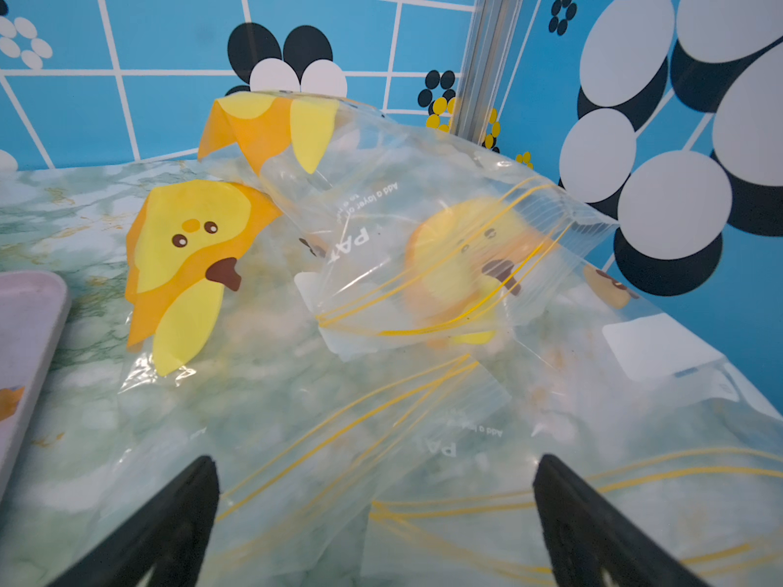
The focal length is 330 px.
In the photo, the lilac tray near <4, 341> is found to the left of the gripper.
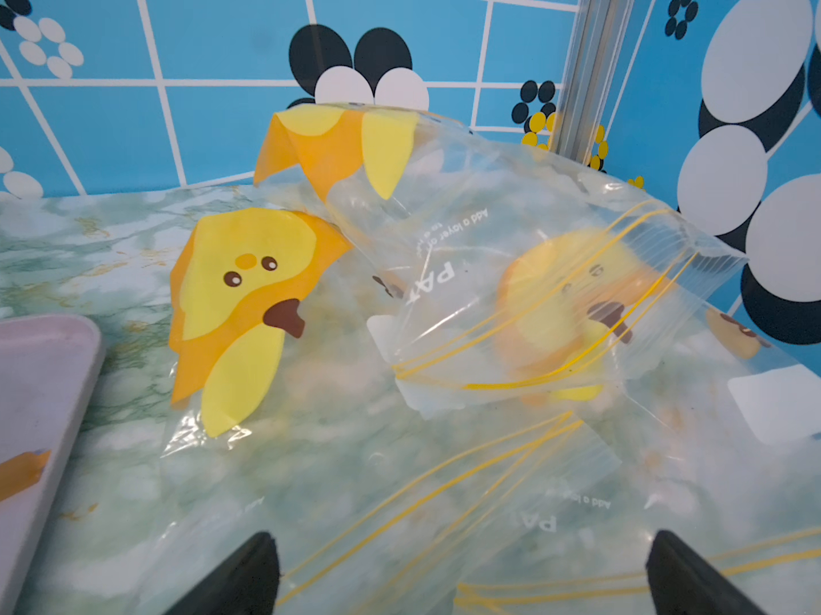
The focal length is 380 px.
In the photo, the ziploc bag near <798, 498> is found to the right of the gripper.
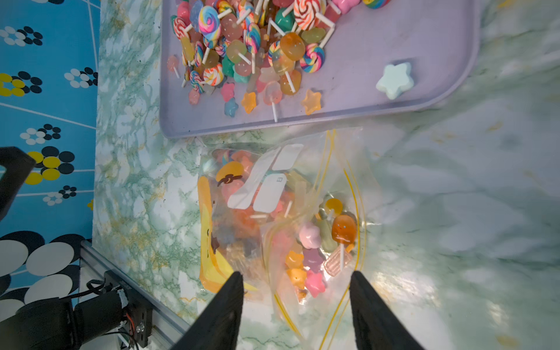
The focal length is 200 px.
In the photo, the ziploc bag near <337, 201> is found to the right of the gripper.
